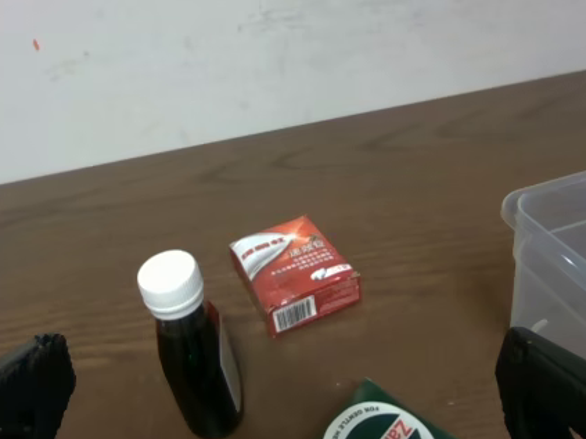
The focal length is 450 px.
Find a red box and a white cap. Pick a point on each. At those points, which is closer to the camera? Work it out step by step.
Red box: at (293, 269), depth ≈ 32.2 cm
White cap: at (169, 277), depth ≈ 22.0 cm
Comparison: 22.0 < 32.2
Closer: white cap
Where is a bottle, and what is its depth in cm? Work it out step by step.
Position in the image: (197, 359)
Edge pixels: (159, 355), (225, 333)
Apparent size = √((225 - 159)² + (355 - 333)²) = 70 px
Real size ≈ 3.7 cm
Depth = focal length × real size / apparent size = 450 × 3.7 / 70 = 23.8 cm
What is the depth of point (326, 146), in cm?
55.8
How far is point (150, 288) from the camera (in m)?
0.216
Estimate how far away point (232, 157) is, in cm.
57.1
